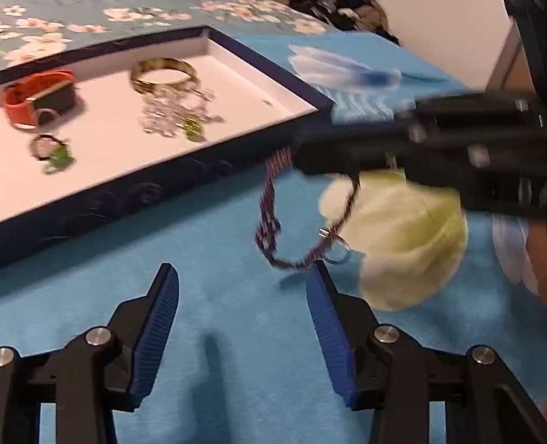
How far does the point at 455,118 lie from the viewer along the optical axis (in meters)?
0.131

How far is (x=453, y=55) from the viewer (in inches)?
51.77

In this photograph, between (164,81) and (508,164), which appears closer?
(508,164)

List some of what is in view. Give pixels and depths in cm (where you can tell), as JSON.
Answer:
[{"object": "green stone", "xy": [53, 154], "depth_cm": 18.1}, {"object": "orange watch", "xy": [39, 99], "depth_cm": 19.2}, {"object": "gold bangle", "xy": [163, 74]}, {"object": "clear crystal bracelet", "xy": [172, 113]}, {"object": "purple beaded bracelet", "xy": [277, 215]}, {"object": "blue floral bedspread", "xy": [72, 325], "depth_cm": 13.1}]

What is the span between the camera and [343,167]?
12.9 cm

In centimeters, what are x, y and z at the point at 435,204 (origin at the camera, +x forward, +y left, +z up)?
(23.6, -12.2, 1.0)

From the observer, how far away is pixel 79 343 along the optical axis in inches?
2.82

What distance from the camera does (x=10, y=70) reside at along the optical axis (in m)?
0.206

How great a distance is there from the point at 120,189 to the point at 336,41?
0.421m

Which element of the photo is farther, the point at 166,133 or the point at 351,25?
the point at 351,25

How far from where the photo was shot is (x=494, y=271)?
203 millimetres

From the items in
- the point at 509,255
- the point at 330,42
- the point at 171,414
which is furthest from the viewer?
the point at 330,42

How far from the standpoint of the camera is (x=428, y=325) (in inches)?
6.68

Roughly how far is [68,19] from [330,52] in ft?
2.040

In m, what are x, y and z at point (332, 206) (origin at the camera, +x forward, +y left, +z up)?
(0.216, -0.038, 0.010)

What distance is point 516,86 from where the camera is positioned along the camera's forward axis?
1.136 meters

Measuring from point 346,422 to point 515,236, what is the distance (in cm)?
20.6

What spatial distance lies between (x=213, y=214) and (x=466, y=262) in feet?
0.554
